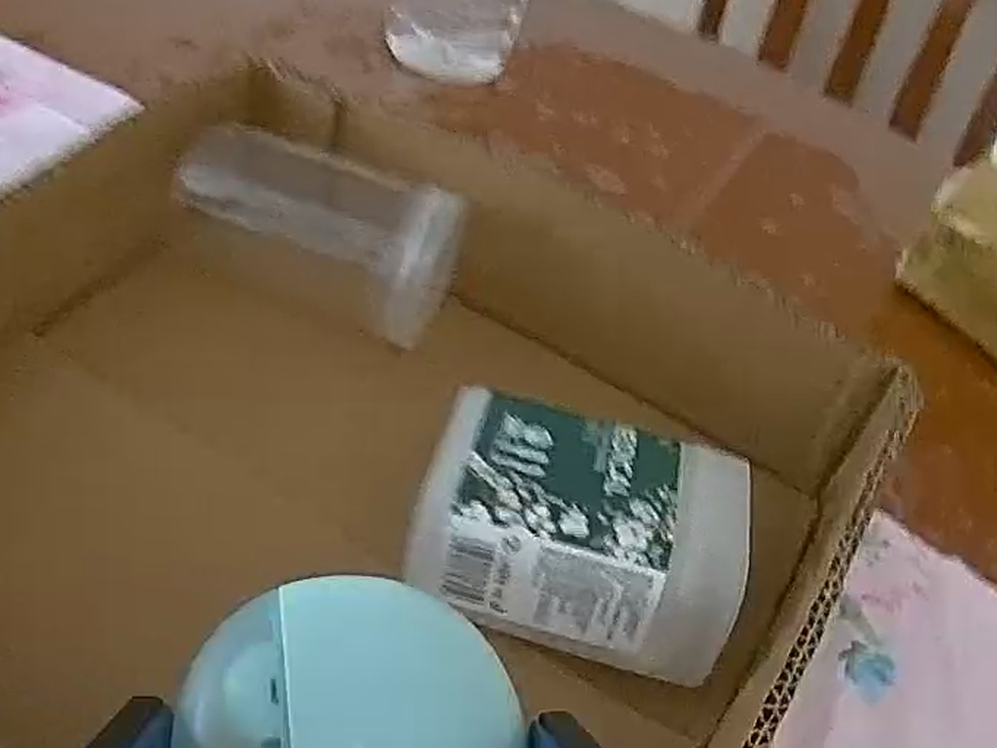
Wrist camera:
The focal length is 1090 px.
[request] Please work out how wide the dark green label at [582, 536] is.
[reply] 55 mm
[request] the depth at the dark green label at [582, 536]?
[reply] 265 mm
